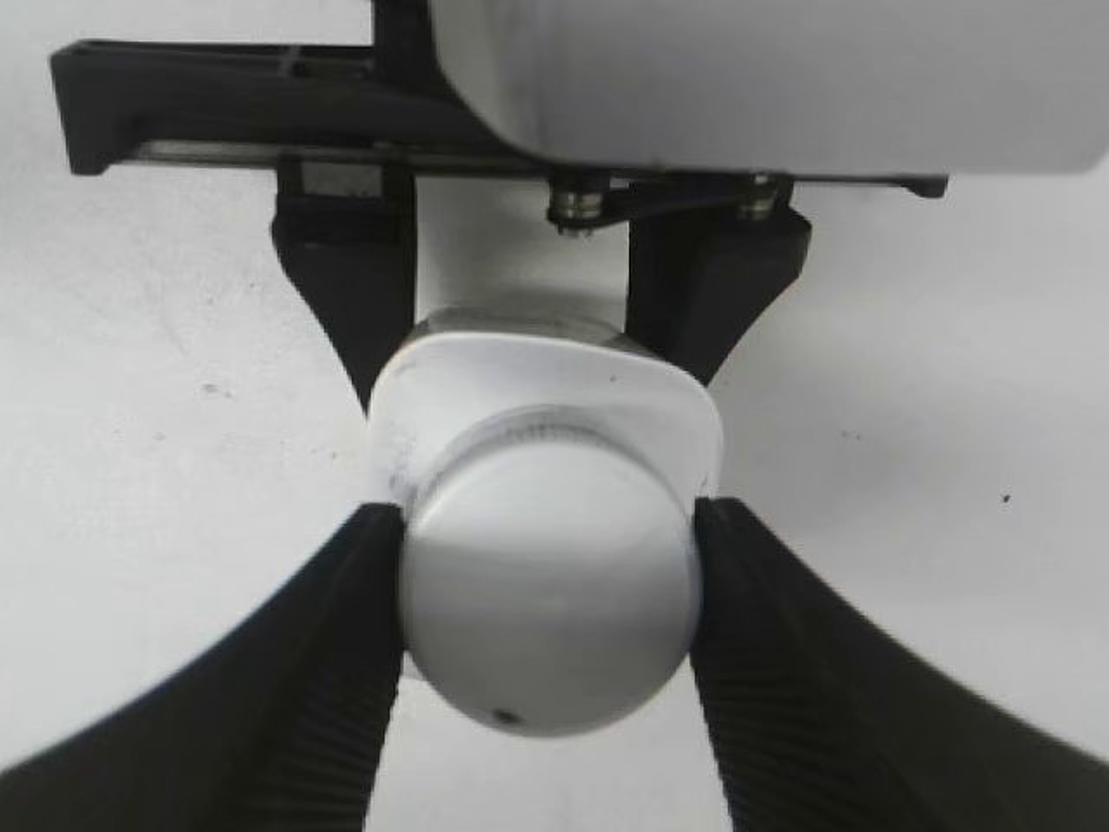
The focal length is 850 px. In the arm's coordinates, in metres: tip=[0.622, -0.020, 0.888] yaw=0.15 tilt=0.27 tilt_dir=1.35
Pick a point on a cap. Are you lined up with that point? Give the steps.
Cap: pixel (544, 598)
Where the gripper would land: (550, 562)
Gap right in the image: about -0.004 m
Gap up in the image: about 0.004 m
Image right, in the arm's axes = (cos(yaw), sin(yaw)) = (cos(0.15), sin(0.15)) = (0.989, 0.149)
Image up, in the arm's axes = (-sin(yaw), cos(yaw)) = (-0.149, 0.989)
Move = gap right * image right + gap up * image up = -0.004 * (0.989, 0.149) + 0.004 * (-0.149, 0.989) = (-0.005, 0.003) m
Target = tip + move = (0.622, -0.020) + (-0.005, 0.003) = (0.617, -0.017) m
Distance to move = sqrt((-0.005)^2 + 0.003^2) = 0.006 m
Lined up (within 0.02 m)? 0.006 < 0.02, so yes
